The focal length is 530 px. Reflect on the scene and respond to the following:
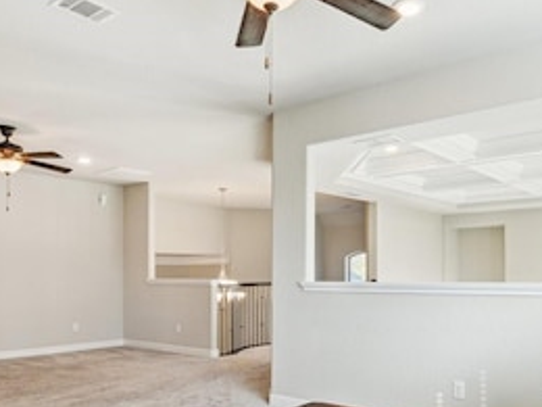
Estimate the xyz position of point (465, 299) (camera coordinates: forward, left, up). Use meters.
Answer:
(3.39, -1.30, -0.65)

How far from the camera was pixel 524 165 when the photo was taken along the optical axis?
6.31 metres

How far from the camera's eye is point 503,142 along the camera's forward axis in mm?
5308

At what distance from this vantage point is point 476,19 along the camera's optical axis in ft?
9.79

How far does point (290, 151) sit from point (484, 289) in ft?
6.55

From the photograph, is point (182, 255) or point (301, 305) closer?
point (301, 305)

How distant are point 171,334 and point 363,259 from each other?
371cm

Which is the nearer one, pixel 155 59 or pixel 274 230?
pixel 155 59

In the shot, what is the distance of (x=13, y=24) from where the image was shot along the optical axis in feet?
10.9

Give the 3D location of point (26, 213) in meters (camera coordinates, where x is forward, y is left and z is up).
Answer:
(7.60, 3.24, -0.21)

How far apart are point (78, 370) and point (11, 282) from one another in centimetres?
183

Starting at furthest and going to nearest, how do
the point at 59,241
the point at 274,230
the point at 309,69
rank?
1. the point at 59,241
2. the point at 274,230
3. the point at 309,69

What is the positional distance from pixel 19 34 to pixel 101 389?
329cm

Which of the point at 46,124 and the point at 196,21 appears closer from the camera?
the point at 196,21

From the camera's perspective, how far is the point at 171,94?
14.6 feet

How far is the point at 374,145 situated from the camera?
451 cm

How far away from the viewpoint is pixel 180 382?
5.43 metres

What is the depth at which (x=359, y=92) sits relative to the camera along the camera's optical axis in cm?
411

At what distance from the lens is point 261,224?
1069 cm

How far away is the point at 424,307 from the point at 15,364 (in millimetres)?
5378

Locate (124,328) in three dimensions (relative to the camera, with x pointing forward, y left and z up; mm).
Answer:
(8368, 2243, -1996)

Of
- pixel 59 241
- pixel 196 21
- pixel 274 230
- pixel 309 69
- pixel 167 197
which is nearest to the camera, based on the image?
pixel 196 21

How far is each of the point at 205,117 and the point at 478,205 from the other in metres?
5.87
